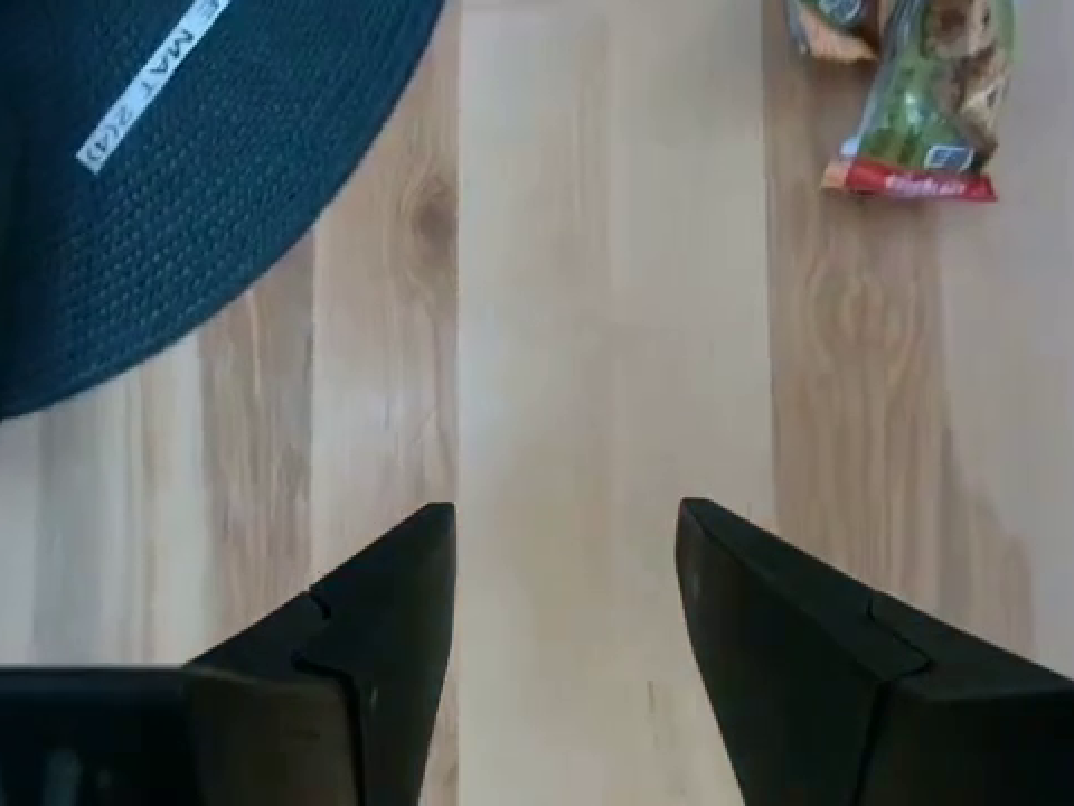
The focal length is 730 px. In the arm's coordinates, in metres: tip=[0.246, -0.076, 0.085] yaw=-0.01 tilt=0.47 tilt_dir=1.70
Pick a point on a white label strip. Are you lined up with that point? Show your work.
White label strip: at (119, 124)
Where the gripper would land: (566, 516)
Gap right in the picture ~ -0.135 m
Gap up in the picture ~ 0.120 m
Picture right, in the arm's axes = (cos(yaw), sin(yaw)) = (cos(-0.01), sin(-0.01)) = (1.000, -0.010)
Picture up, in the arm's axes = (-sin(yaw), cos(yaw)) = (0.010, 1.000)
Move = gap right * picture right + gap up * picture up = -0.135 * (1.000, -0.010) + 0.120 * (0.010, 1.000) = (-0.134, 0.121) m
Target = tip + move = (0.246, -0.076) + (-0.134, 0.121) = (0.112, 0.045) m
Distance to move = sqrt((-0.134)**2 + 0.121**2) = 0.181 m
Lined up (within 0.02 m)? 0.181 >= 0.02, so no
